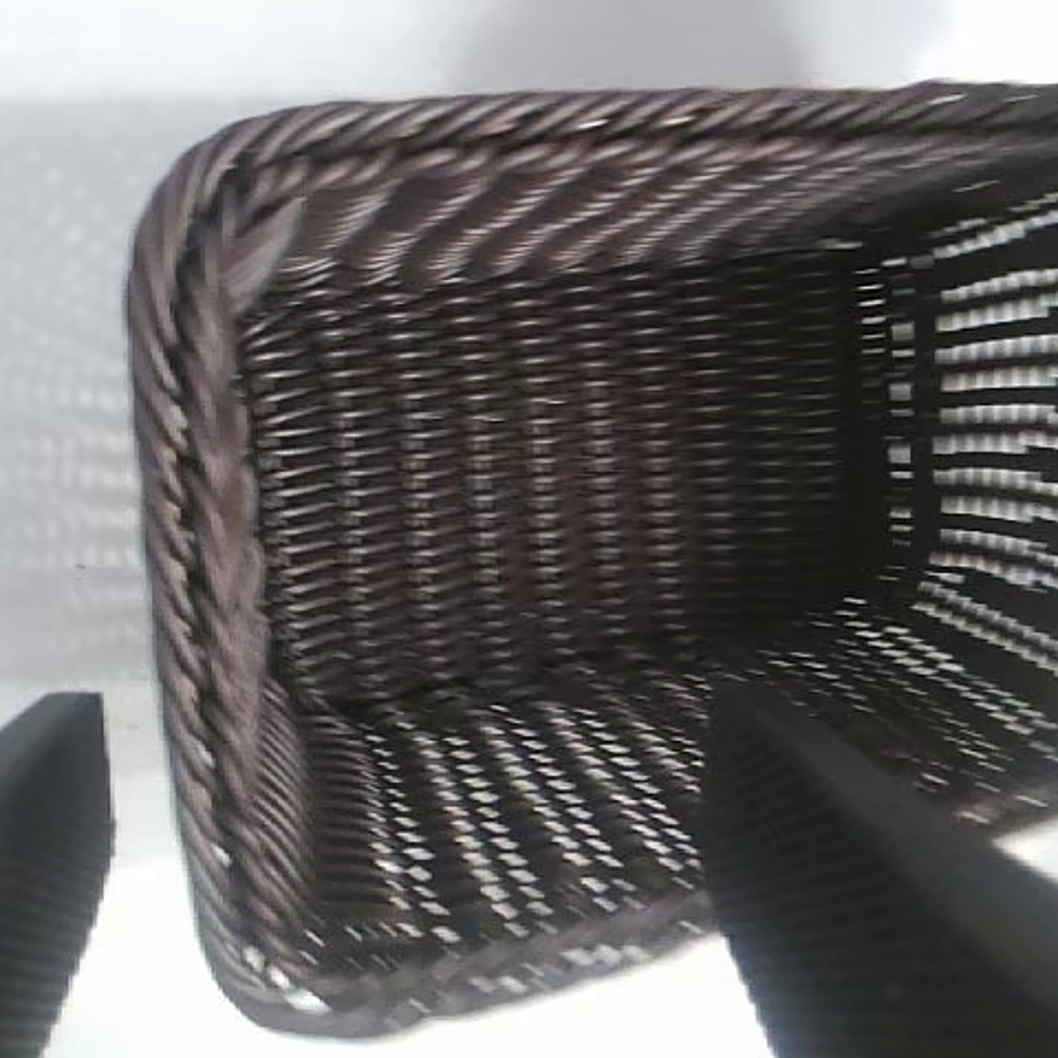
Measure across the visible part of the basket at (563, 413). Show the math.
True size ≈ 17.9 cm
Opposite edges: (612, 94), (656, 955)
Size in the image = √((656 − 612)² + (955 − 94)²) = 862 px
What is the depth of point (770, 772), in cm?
10.5
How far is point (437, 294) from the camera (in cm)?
30.5
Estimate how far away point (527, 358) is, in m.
0.32
